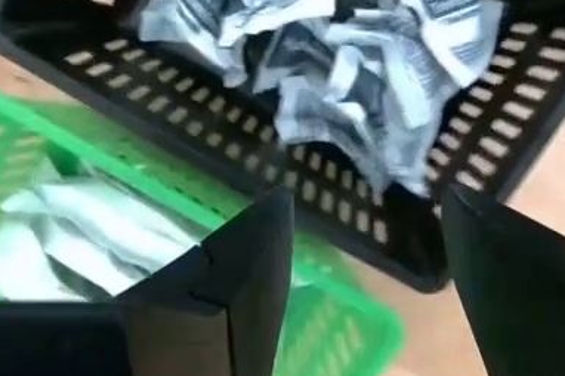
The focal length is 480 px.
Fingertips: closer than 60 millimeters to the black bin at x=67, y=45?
No
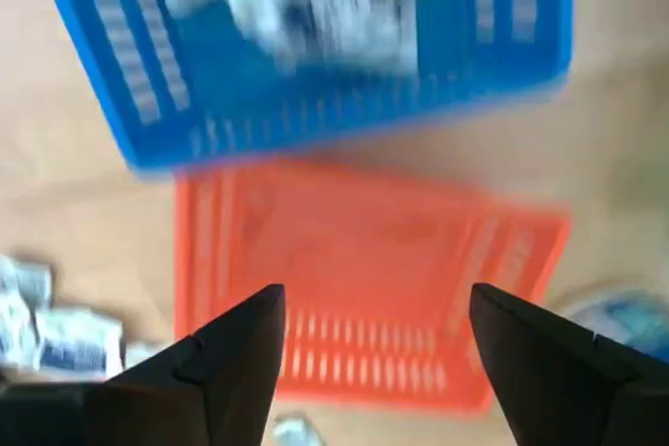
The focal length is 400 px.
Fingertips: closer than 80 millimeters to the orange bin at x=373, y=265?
No
